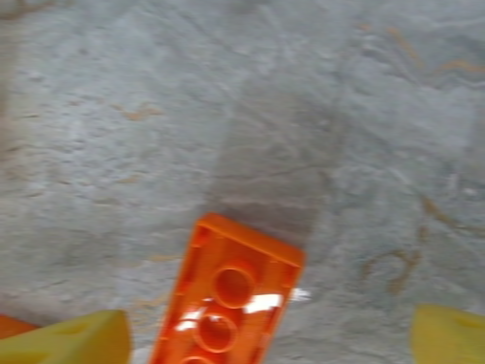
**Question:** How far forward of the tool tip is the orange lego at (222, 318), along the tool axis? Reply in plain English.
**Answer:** Around 1.4 cm to go.

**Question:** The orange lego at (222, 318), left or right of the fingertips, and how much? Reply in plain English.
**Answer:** It comes to 1.4 cm to the left.

